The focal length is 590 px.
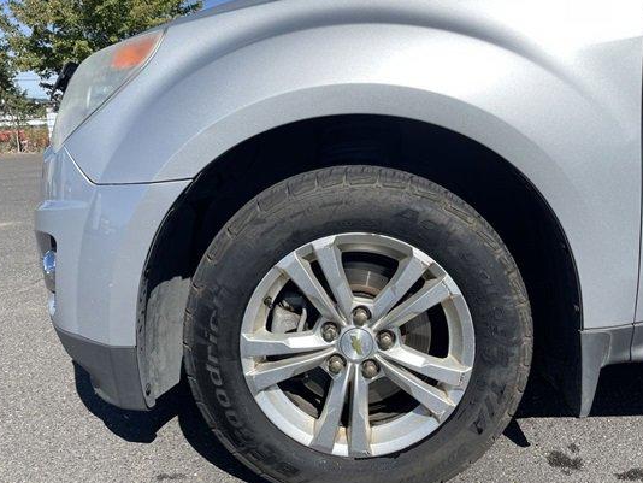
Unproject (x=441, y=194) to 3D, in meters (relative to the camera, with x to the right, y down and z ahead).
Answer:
(0.34, -0.13, 1.67)

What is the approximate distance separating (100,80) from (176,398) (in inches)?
53.3

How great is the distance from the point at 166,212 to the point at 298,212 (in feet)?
1.24

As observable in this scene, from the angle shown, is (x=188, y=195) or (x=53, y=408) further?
(x=53, y=408)

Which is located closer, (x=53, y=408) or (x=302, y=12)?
(x=302, y=12)

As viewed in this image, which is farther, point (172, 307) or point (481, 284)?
point (172, 307)

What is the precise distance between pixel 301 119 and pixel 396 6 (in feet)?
1.33

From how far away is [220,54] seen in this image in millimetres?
1663

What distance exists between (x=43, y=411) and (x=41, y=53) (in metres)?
19.2

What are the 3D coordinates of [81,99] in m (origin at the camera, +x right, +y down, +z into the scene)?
(-0.78, -0.46, 1.92)

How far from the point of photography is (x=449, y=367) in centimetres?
170

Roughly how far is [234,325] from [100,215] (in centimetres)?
50

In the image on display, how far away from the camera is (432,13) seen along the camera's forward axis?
5.19 ft

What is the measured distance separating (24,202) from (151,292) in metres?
7.33

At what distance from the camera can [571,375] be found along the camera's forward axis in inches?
69.4

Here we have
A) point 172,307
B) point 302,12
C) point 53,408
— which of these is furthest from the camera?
point 53,408

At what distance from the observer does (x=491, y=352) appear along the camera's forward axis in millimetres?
1689

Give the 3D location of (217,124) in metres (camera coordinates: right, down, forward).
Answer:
(-0.29, -0.32, 1.62)

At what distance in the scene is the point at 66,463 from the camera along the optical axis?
81.6 inches

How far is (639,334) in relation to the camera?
167cm

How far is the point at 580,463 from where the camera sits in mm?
1958

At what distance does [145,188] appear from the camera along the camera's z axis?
5.48 ft

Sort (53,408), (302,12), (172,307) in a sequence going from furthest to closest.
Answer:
(53,408)
(172,307)
(302,12)
